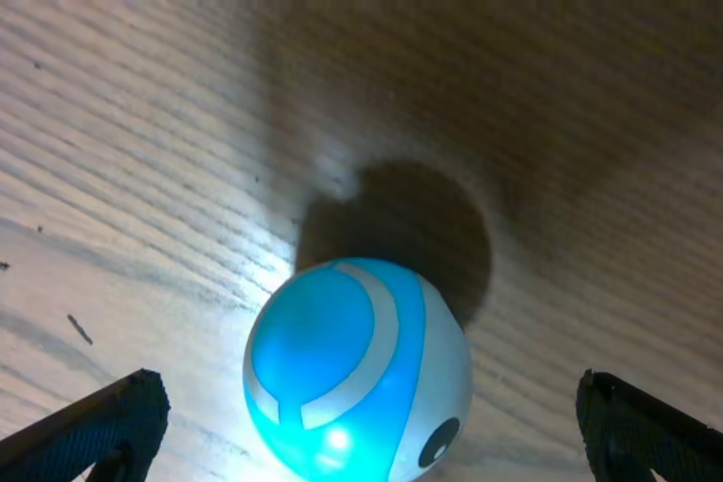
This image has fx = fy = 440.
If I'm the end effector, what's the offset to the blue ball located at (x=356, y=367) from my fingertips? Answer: Left 0 cm; up 1 cm; back 0 cm.
